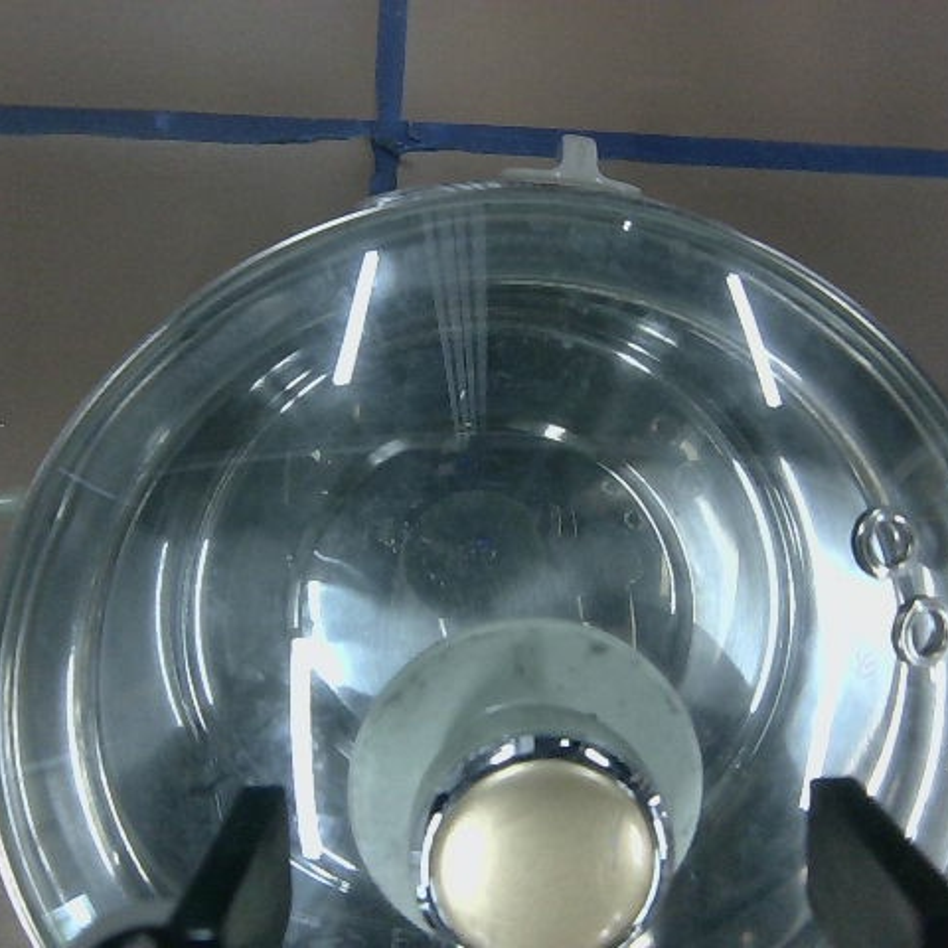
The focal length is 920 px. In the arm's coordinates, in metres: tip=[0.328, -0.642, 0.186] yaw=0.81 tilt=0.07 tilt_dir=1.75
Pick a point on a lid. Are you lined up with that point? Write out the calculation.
Lid: pixel (261, 573)
Going straight down, the gripper lands at: (541, 804)
Error right in the picture ≈ -0.063 m
Error up in the picture ≈ 0.028 m
Picture right, in the arm's axes = (cos(yaw), sin(yaw)) = (cos(0.81), sin(0.81)) = (0.689, 0.724)
Picture up, in the arm's axes = (-sin(yaw), cos(yaw)) = (-0.724, 0.689)
Move = error right · picture right + error up · picture up = -0.063 · (0.689, 0.724) + 0.028 · (-0.724, 0.689) = (-0.064, -0.026) m
New position = tip + move = (0.328, -0.642) + (-0.064, -0.026) = (0.264, -0.668) m
Distance to move = √((-0.064)² + (-0.026)²) = 0.069 m
Lined up (within 0.02 m)? 0.069 ≥ 0.02, so no
